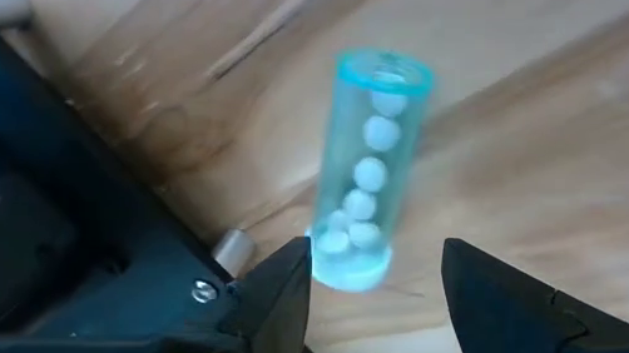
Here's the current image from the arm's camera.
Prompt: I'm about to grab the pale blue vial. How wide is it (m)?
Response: around 0.026 meters

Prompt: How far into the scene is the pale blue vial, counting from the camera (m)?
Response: around 0.117 meters

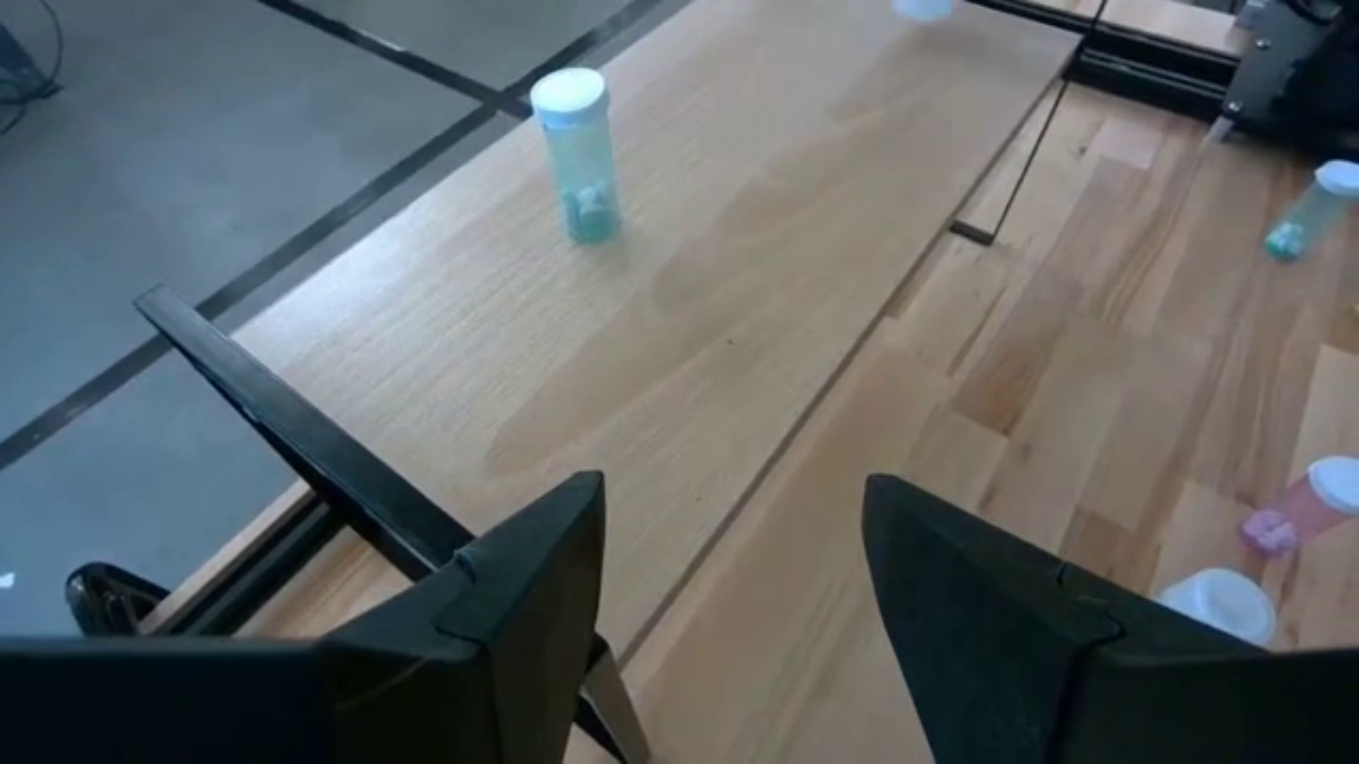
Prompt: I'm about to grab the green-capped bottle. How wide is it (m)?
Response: around 0.024 meters

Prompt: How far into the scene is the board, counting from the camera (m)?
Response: around 0.262 meters

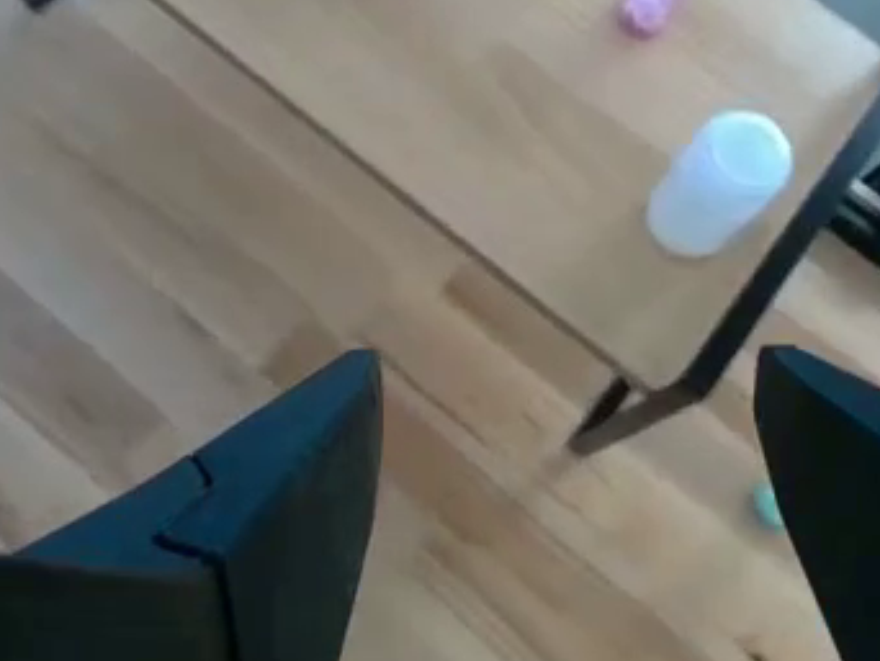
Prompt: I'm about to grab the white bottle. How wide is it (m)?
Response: around 0.033 meters

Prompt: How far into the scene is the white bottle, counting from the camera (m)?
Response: around 0.266 meters

